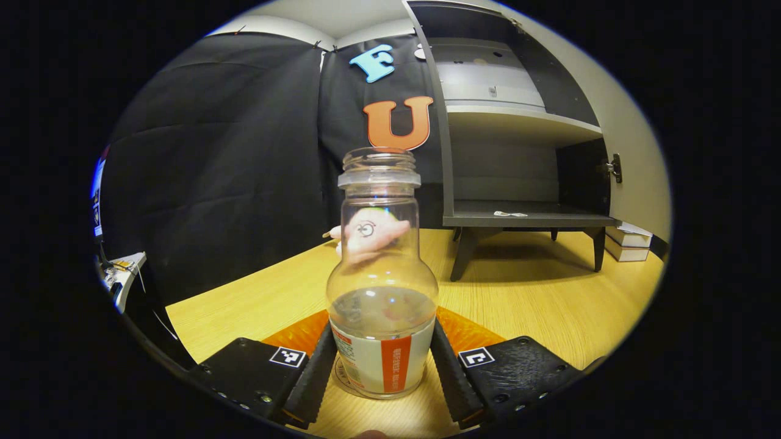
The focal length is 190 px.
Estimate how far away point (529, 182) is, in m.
0.427
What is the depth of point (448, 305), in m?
0.246
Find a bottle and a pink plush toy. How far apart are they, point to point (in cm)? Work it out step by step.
Bottle: pixel (381, 290), depth ≈ 8.9 cm
Pink plush toy: pixel (373, 229), depth ≈ 9.4 cm
Offset across the image ≈ 3.4 cm
Depth offset = 9.4 - 8.9 = 0.5 cm
Total distance = √(offset across the image² + depth offset²) = √(3.4² + 0.5²) = 3.4 cm
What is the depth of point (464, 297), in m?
0.261
